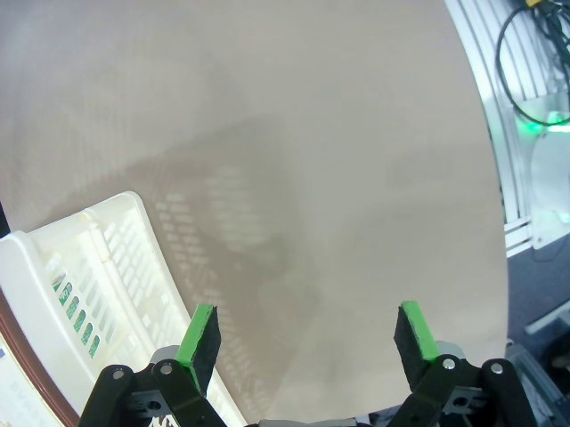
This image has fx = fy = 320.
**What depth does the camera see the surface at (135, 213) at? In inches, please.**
11.6 in

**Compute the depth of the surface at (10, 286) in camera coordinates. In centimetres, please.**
13.1 cm

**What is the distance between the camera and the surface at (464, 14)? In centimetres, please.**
35.5 cm

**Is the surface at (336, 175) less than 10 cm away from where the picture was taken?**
No

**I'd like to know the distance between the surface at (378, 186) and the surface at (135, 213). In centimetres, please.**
23.5 cm

